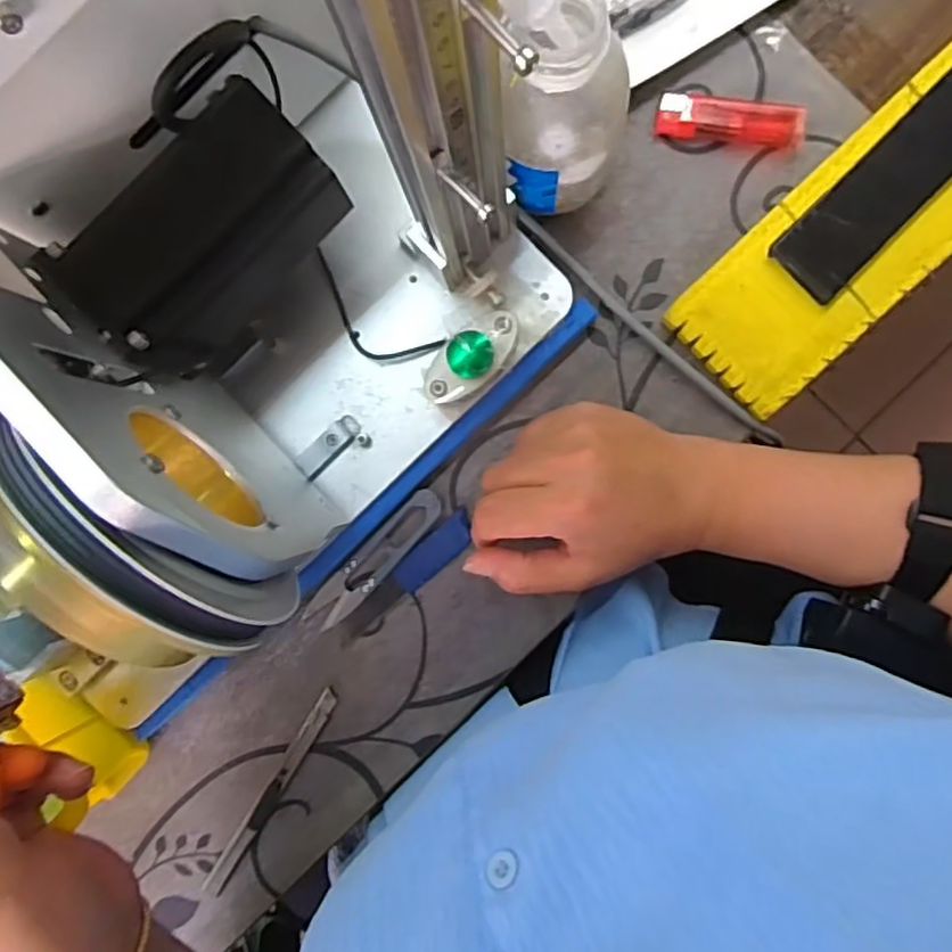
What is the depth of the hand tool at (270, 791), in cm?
41.1
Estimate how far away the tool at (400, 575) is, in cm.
40.2
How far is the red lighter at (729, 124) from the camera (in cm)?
38.0
